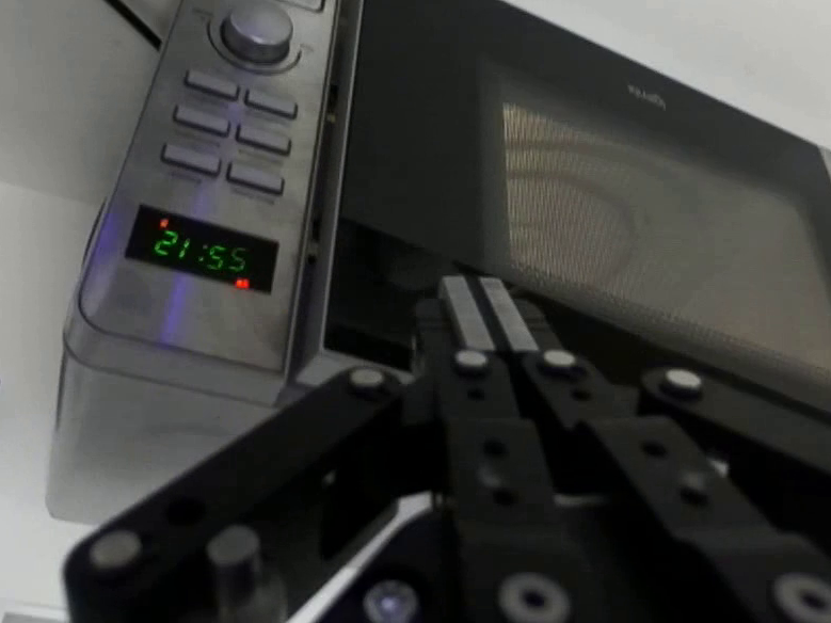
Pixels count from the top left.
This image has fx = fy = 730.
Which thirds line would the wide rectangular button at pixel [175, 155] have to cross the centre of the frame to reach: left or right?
right

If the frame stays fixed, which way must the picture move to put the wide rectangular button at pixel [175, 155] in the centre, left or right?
right

